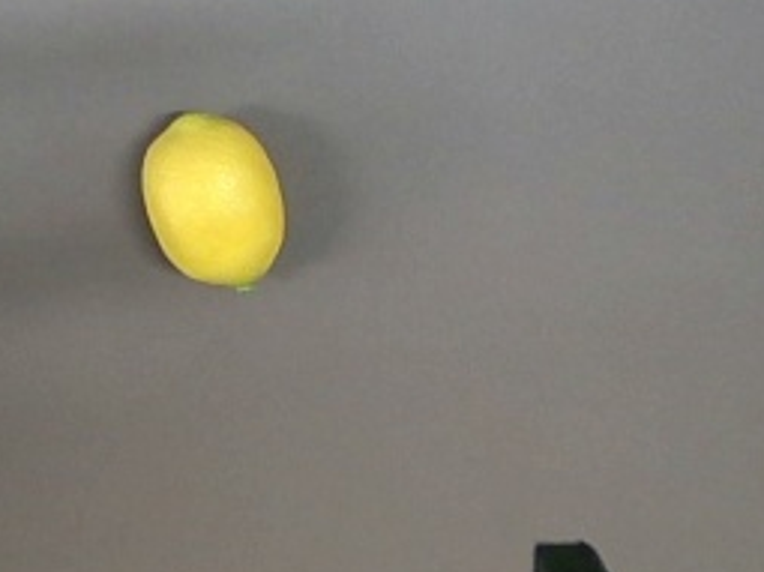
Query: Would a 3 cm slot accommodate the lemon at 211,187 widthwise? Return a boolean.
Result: false
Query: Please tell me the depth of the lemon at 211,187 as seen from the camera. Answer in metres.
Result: 0.522 m
